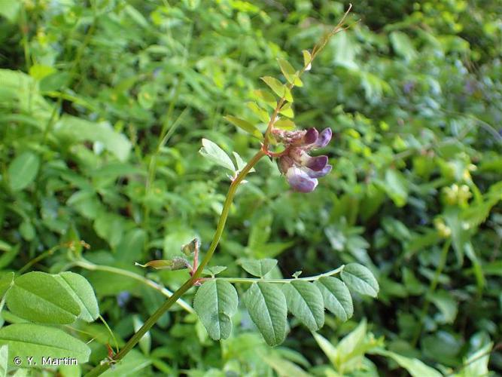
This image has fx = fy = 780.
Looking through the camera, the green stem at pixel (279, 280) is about 10 in away.
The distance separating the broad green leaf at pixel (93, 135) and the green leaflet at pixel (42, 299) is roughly 9 in.
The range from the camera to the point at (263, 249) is 19 in.
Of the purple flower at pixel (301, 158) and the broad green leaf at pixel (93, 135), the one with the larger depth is the broad green leaf.
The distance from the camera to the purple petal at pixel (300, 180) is 10 in.
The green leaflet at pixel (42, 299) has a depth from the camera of 9 in.
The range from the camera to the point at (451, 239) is 24 in.
